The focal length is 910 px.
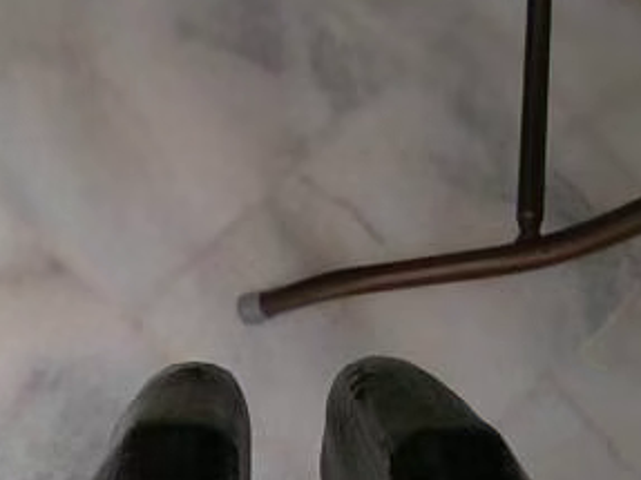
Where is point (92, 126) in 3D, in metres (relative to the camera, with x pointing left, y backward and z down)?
(0.220, -0.866, -0.108)

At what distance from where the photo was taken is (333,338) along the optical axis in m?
0.786

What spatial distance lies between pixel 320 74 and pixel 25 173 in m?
0.298

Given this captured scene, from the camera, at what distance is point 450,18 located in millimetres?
939

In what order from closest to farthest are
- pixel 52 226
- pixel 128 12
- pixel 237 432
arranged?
pixel 237 432, pixel 52 226, pixel 128 12

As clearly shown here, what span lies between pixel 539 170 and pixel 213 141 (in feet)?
1.020

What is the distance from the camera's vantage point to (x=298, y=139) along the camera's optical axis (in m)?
0.872

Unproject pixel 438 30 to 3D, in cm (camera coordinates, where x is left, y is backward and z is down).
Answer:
(-11.3, -93.2, -20.3)

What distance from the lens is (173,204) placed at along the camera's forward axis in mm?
834

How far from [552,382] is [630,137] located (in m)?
0.260

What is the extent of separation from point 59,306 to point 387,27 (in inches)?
16.67

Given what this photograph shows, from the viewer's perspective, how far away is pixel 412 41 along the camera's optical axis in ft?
3.037

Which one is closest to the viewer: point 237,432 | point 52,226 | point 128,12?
point 237,432

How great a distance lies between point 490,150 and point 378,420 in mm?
823

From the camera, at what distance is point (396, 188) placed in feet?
2.810

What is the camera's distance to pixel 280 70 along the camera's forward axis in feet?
2.963

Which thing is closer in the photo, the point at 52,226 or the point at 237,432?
the point at 237,432

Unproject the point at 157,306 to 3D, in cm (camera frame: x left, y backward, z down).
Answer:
(14.4, -78.7, 6.0)

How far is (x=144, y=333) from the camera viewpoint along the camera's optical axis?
30.51 inches

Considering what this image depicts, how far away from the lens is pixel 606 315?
0.826 m

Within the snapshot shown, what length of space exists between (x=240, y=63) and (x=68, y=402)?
373 mm
